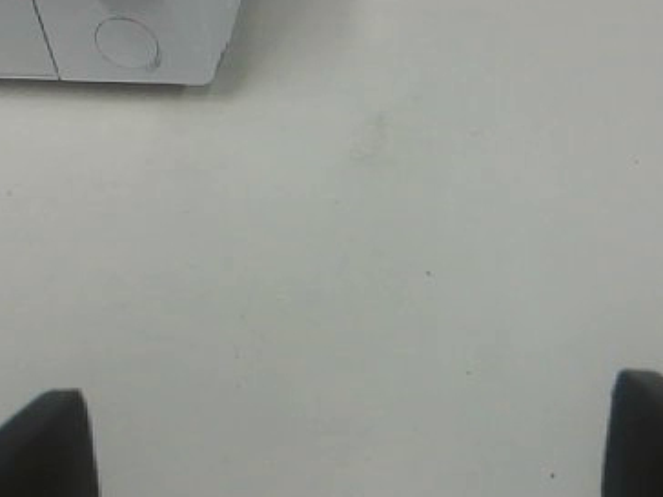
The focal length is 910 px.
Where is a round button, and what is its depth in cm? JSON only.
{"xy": [126, 42], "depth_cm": 50.5}
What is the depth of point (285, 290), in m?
0.450
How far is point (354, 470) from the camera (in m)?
0.387
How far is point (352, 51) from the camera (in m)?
0.575
